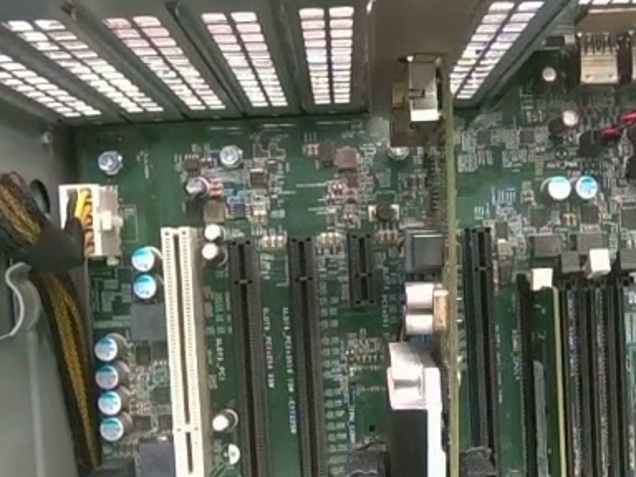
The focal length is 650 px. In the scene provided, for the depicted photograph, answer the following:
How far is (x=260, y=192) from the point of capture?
0.233m

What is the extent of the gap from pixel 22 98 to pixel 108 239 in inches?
1.94

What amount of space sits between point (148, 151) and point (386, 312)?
0.329ft

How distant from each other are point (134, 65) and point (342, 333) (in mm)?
110

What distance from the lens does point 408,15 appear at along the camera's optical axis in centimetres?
14.1

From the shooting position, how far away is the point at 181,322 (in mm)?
221

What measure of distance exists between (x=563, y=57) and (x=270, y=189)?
0.365ft

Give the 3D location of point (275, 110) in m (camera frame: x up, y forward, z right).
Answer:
(0.043, 0.225, -0.014)

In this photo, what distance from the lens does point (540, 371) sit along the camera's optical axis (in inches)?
8.48

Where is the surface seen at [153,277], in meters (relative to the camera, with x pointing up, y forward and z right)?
(-0.014, 0.227, -0.055)

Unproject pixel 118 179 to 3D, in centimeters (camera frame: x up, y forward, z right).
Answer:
(2.0, 23.5, -6.9)

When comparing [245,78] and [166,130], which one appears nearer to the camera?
[245,78]

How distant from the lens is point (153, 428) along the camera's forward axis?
230 millimetres

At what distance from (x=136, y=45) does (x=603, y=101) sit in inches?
6.27

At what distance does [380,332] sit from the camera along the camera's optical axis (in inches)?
9.00

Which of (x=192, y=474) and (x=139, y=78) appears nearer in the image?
(x=139, y=78)

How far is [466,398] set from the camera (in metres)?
0.224

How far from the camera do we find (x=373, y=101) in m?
0.212

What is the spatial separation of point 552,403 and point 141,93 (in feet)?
0.554

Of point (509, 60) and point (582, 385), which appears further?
point (582, 385)

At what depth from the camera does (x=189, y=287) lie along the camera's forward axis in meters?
0.221
